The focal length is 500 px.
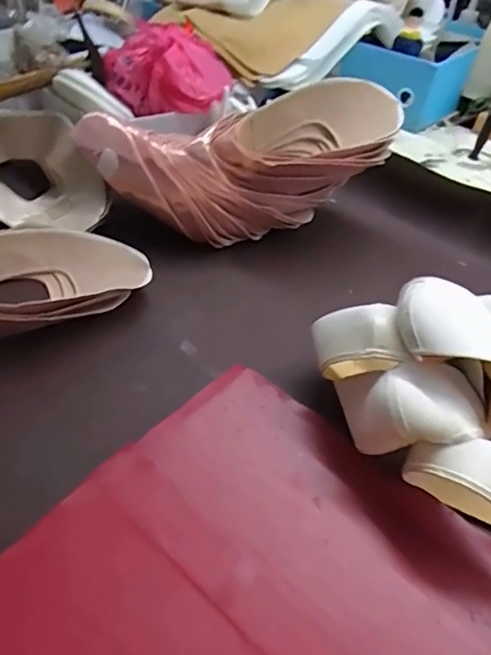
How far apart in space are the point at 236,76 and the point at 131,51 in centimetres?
15.7

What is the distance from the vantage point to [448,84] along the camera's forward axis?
0.768 metres

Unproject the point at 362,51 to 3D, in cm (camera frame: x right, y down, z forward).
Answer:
(17.1, -40.4, 72.9)

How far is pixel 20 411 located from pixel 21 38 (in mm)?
521

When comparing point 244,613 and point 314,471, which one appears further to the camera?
point 314,471

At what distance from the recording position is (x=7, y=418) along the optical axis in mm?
546

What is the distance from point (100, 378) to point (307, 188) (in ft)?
1.070

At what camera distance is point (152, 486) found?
0.374 m

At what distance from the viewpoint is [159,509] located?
361 mm

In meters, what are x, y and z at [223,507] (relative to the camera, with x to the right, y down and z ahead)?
(-0.016, 0.133, 0.366)

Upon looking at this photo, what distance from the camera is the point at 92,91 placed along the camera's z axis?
0.722 m

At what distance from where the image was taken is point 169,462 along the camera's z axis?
1.276 ft

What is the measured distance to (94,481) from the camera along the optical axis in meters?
0.378

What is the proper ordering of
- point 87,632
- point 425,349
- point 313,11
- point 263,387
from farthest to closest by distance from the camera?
point 313,11 > point 263,387 > point 425,349 > point 87,632

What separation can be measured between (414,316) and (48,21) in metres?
0.664

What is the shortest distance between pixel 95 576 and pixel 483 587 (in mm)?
264

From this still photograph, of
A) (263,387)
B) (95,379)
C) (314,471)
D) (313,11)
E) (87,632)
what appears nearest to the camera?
(87,632)

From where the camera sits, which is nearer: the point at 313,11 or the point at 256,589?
the point at 256,589

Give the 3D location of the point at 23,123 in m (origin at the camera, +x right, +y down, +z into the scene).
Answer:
(-0.306, -0.281, 0.685)

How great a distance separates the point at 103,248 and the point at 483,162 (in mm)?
546

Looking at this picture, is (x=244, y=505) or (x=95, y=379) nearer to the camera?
(x=244, y=505)

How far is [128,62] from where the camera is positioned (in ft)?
2.279

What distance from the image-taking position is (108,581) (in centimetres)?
32.2
